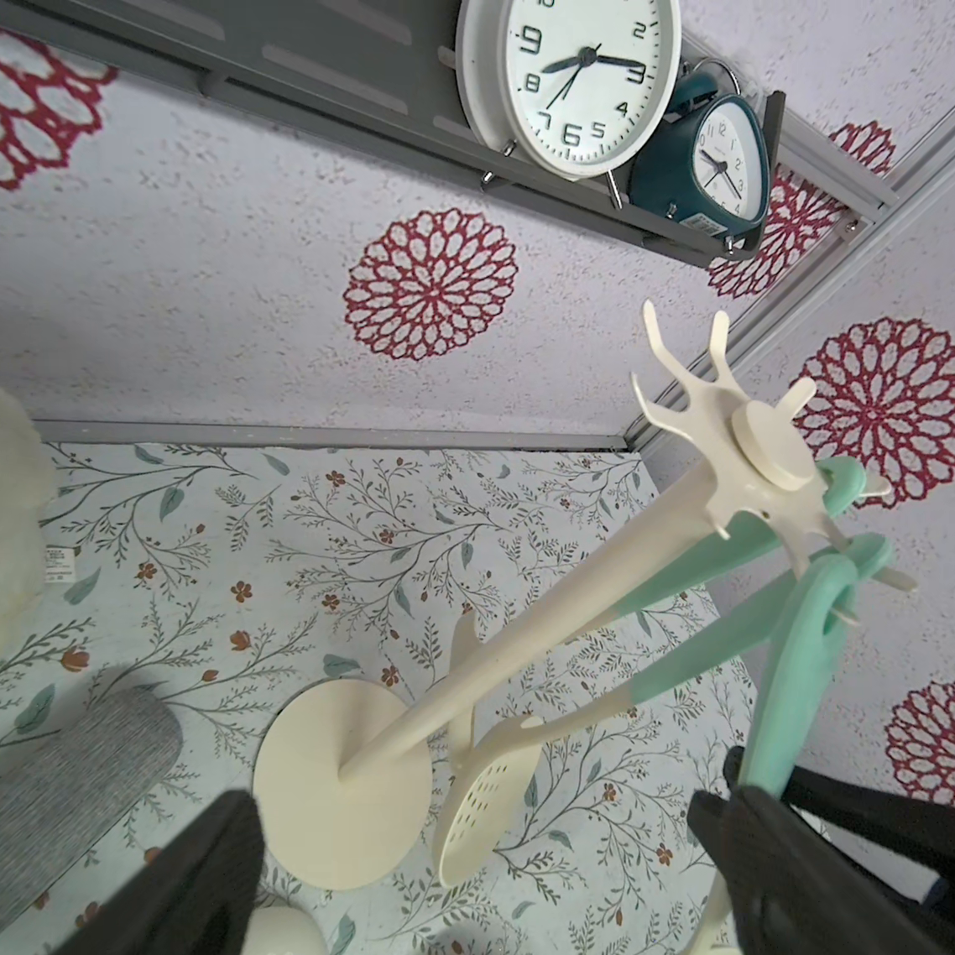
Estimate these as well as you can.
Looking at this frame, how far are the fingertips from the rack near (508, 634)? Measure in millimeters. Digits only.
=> 156
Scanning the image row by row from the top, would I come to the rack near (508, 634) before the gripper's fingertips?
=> yes
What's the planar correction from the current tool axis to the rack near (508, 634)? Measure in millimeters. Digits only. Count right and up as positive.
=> (1, -76)
